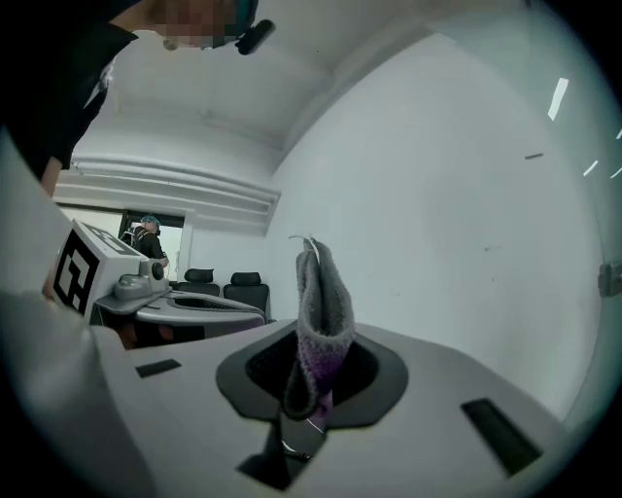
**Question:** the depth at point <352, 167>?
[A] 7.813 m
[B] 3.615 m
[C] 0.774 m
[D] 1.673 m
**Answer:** C

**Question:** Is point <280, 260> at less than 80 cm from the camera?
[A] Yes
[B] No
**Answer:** B

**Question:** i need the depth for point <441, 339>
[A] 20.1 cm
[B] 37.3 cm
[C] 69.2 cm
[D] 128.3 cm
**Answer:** B

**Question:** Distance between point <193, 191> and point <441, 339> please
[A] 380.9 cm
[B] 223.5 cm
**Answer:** B

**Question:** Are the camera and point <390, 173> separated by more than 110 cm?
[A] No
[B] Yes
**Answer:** A

